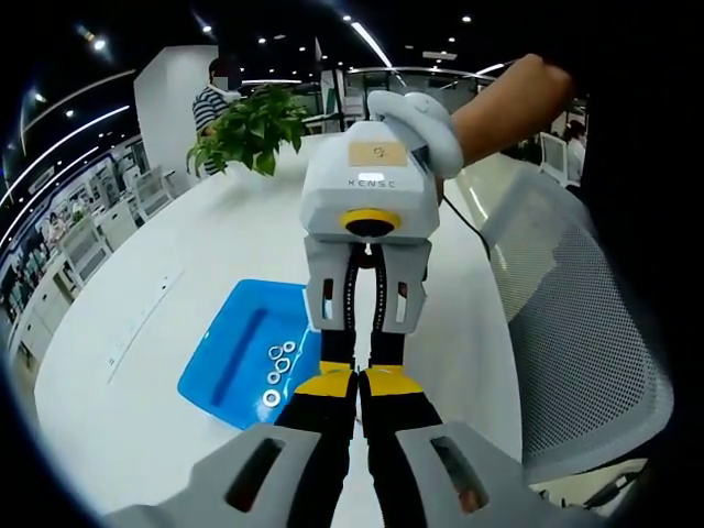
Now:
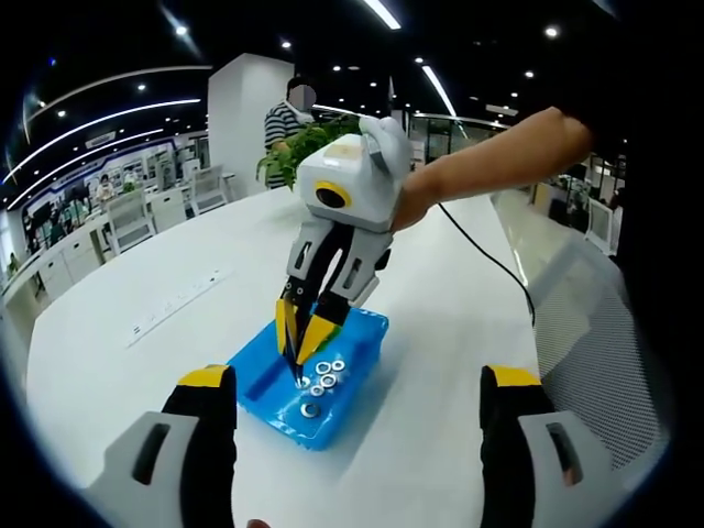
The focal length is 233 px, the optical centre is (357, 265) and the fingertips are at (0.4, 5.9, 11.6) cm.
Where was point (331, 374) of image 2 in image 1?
[284, 357]
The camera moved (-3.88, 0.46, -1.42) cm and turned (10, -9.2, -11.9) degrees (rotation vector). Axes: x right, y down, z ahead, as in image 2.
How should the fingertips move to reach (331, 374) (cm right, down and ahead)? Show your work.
In image 1: (284, 357)
Lens distortion: too large to triangulate
Depth ≈ 24.7 cm
Right of the camera ≈ -3.0 cm
Down from the camera ≈ 12.6 cm
From the fingertips = (right, down, depth) − fingertips = (-3.0, 12.6, 24.7) − (0.4, 5.9, 11.6) = (-3.4, 6.7, 13.1) cm
Would closing now pinch that exact spot? no
